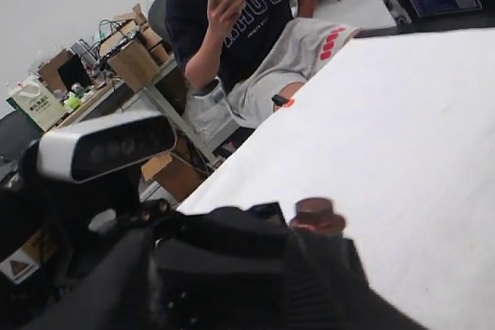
1. Suppose the lens faces north horizontally: is the box seen at (133,64) more to the west or east of the image centre?
west
2. Suppose the planner mirrors the frame horizontally. Which side, right or left, holds the box seen at (133,64)?
right
